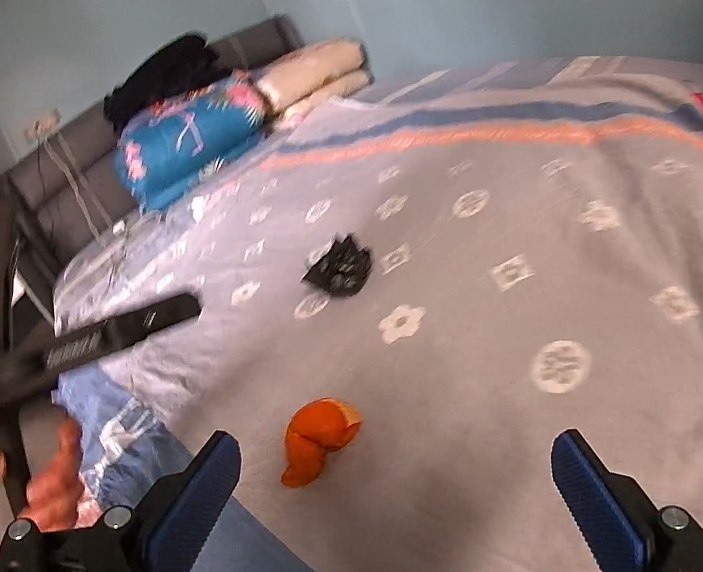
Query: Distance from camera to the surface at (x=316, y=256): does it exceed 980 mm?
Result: No
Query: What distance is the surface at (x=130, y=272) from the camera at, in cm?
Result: I'd say 101 cm.
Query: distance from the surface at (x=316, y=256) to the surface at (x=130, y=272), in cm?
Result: It's about 73 cm.
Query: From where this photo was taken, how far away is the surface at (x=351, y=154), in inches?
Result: The surface at (x=351, y=154) sits about 32 in away.
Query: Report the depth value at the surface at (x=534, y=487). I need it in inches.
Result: Looks like 8 in.
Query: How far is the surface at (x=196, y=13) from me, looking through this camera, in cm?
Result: It's 183 cm away.
